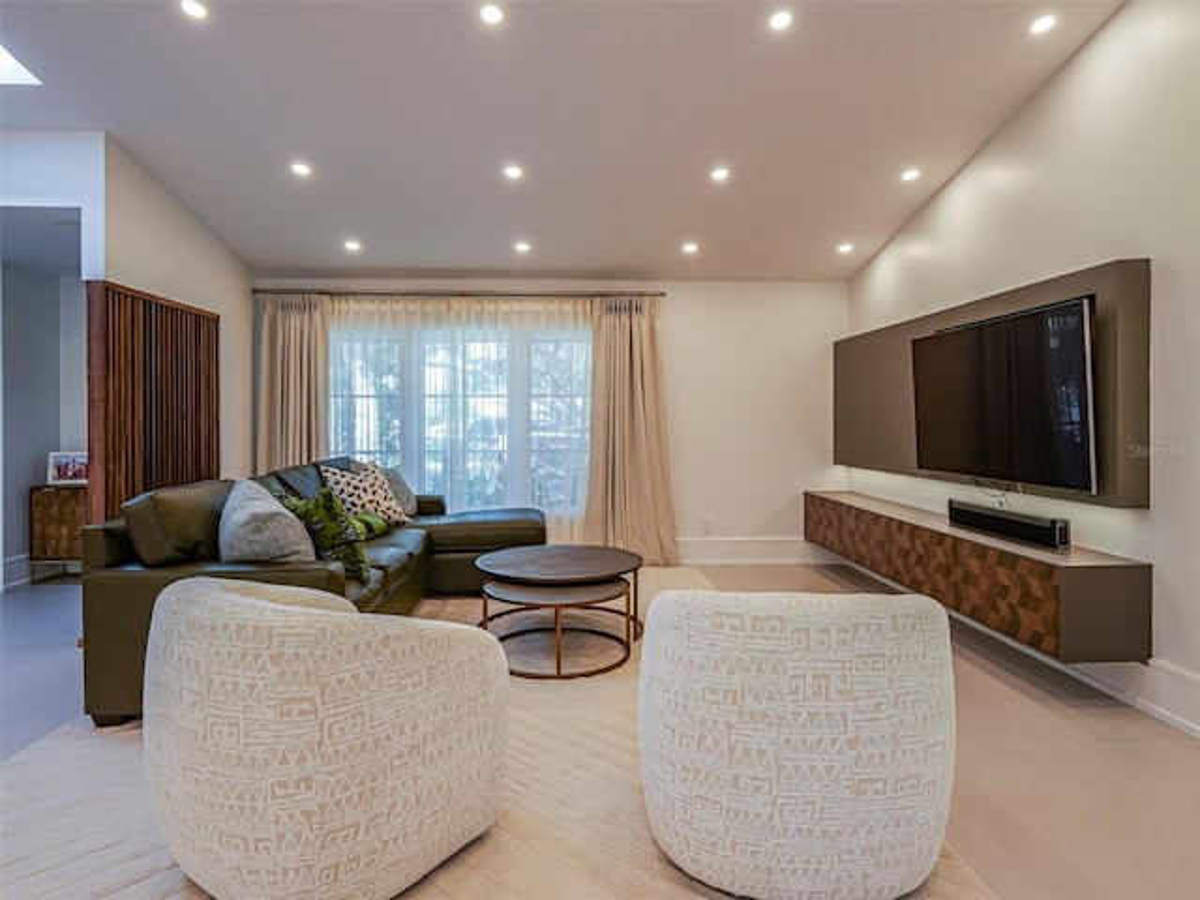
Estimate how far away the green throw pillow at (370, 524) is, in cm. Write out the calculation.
Edge pixels: (354, 523), (392, 523)
Actual size ~ 25.3 cm
Apparent size = 392 - 354 = 38 px
Focal length ~ 650 px
Distance from the camera = focal length * actual size / apparent size = 650 * 25.3 / 38 = 432.8 cm
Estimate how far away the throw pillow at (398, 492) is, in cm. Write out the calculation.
Edge pixels: (386, 468), (414, 516)
Actual size ~ 43.7 cm
Apparent size = sqrt((414 - 386)**2 + (516 - 468)**2) = 56 px
Distance from the camera = focal length * actual size / apparent size = 650 * 43.7 / 56 = 507.2 cm
